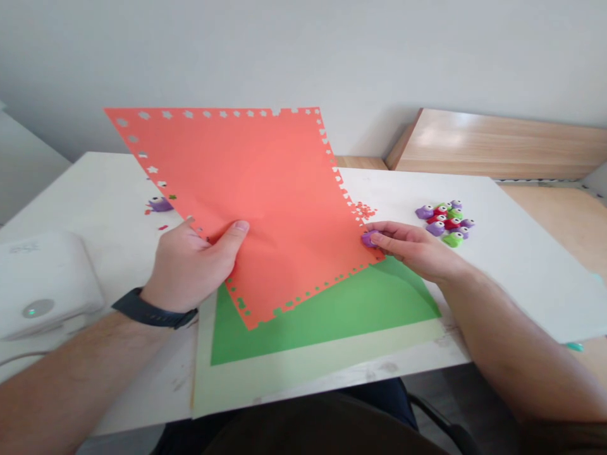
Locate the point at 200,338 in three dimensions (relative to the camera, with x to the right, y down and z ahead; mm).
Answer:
(-114, 165, 245)

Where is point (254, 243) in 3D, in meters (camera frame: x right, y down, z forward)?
(-0.057, 0.025, 0.251)

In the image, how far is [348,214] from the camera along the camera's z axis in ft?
0.956

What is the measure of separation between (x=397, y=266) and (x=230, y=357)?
25.7cm

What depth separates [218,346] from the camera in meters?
0.238

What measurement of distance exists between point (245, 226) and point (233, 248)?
4.0 cm

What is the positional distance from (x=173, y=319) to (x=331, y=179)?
26.8cm

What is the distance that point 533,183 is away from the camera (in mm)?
1162

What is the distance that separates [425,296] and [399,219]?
194 mm

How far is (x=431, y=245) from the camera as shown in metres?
0.219

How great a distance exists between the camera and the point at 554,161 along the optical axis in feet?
3.669

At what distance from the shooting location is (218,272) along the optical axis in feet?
0.687

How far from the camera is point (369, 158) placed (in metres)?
0.998

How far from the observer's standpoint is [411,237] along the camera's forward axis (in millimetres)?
251

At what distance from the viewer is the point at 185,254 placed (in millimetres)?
202

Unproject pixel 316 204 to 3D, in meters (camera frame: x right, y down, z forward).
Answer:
(0.019, -0.043, 0.277)

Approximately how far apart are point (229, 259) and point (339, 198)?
179 mm
